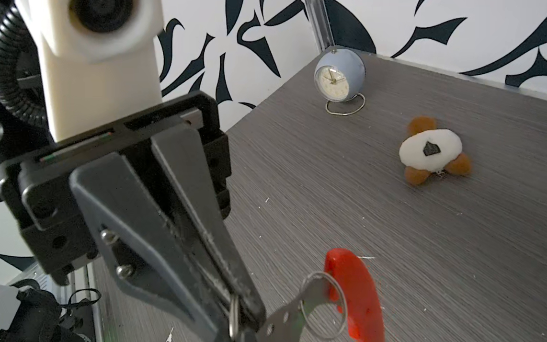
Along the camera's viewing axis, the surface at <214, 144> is 17 centimetres out.
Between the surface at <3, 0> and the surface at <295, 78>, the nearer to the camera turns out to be the surface at <3, 0>.
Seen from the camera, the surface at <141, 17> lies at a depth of 10 centimetres.
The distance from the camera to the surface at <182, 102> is 16 centimetres.
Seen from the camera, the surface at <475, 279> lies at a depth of 38 centimetres.
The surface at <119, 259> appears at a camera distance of 14 centimetres.
